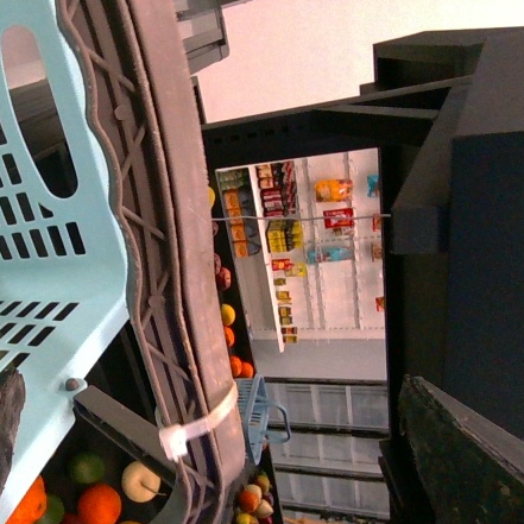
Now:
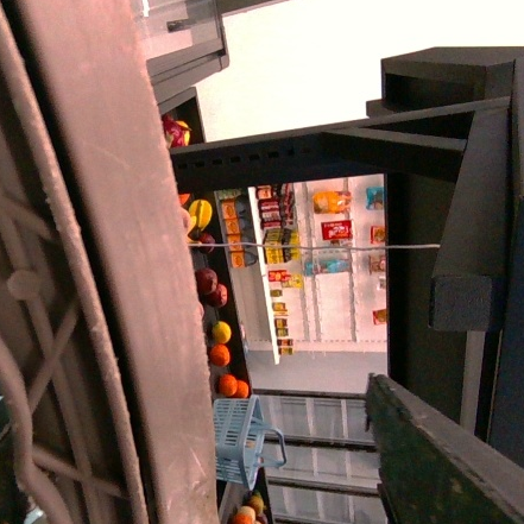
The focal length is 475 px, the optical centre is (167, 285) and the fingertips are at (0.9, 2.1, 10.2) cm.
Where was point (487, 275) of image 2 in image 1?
[435, 205]
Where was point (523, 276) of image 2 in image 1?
[461, 202]
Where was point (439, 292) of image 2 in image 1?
[399, 221]
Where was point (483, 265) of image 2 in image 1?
[433, 198]
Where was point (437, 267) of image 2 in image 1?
[400, 201]
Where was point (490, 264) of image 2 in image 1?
[438, 197]
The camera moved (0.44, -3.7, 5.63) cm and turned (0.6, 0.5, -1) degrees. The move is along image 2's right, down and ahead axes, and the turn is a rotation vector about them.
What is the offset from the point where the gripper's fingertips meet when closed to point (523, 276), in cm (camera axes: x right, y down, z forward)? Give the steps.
Same point in image 1: (461, 202)
Lens distortion: small
Without the rotation = (461, 202) rotated by (-0.6, -0.5, 1) degrees = (456, 213)
Shift in x = 456 - 523 = -67 px
Pixels from centre = 456 - 167 = 289 px
Depth = (focal length · move right - pixels from centre · move ahead) / shift = (475 · 0.44 - 289 · 5.63) / (-67) = (209 - 1627.07) / (-67) = -1418.07 / (-67) = 21.2 cm
Right of the camera ≈ 16.1 cm
Down from the camera ≈ -0.4 cm
From the fingertips = (right, down, depth) - fingertips = (16.1, -0.4, 21.2) - (0.9, 2.1, 10.2) = (15.2, -2.5, 11.0) cm
Would the fingertips close on that exact spot? no
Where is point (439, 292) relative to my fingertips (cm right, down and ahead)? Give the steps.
Same point in image 1: (399, 221)
Lens distortion: small
Without the rotation = (399, 221) rotated by (-0.6, -0.5, 1) degrees = (395, 230)
Shift in y = 230 - 292 = -62 px
Pixels from centre = 230 - 285 = -55 px
Depth = (focal length · move down - pixels from centre · move ahead) / shift = (475 · (-3.7) - (-55) · 5.63) / (-62) = (-1757.5 - (-309.65)) / (-62) = -1447.85 / (-62) = 23.4 cm
Right of the camera = (x - centre x) · depth / focal length = (439 - 167) · 23.4 / 475 = 13.4 cm
Down from the camera = (y - centre y) · depth / focal length = (292 - 285) · 23.4 / 475 = 0.3 cm
From the fingertips = (right, down, depth) - fingertips = (13.4, 0.3, 23.4) - (0.9, 2.1, 10.2) = (12.5, -1.8, 13.2) cm
Would the fingertips close on that exact spot? no
